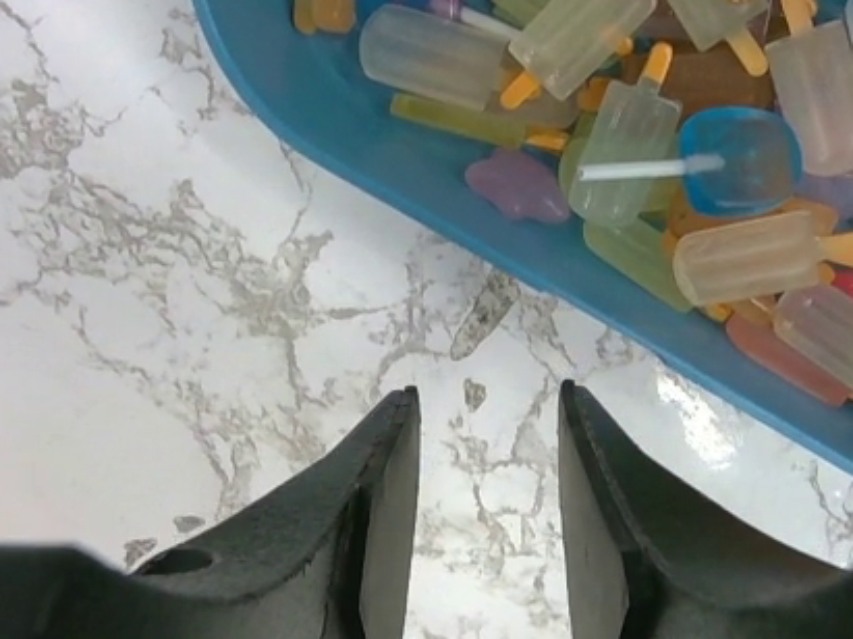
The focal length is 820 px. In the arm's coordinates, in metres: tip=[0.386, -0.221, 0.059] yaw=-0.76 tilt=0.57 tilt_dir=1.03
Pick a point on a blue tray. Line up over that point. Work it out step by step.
Blue tray: at (301, 84)
Where the gripper would land: (515, 324)
Offset right in the image ~ -0.036 m
Offset up in the image ~ 0.057 m
Image right, in the arm's axes = (cos(yaw), sin(yaw)) = (cos(-0.76), sin(-0.76)) = (0.725, -0.689)
Image up, in the arm's axes = (-sin(yaw), cos(yaw)) = (0.689, 0.725)
Move = offset right * image right + offset up * image up = -0.036 * (0.725, -0.689) + 0.057 * (0.689, 0.725) = (0.013, 0.066) m
Target = tip + move = (0.386, -0.221) + (0.013, 0.066) = (0.399, -0.155) m
Distance to move = sqrt(0.013**2 + 0.066**2) = 0.067 m
Lined up before the move (within 0.02 m)? 0.067 >= 0.02, so no
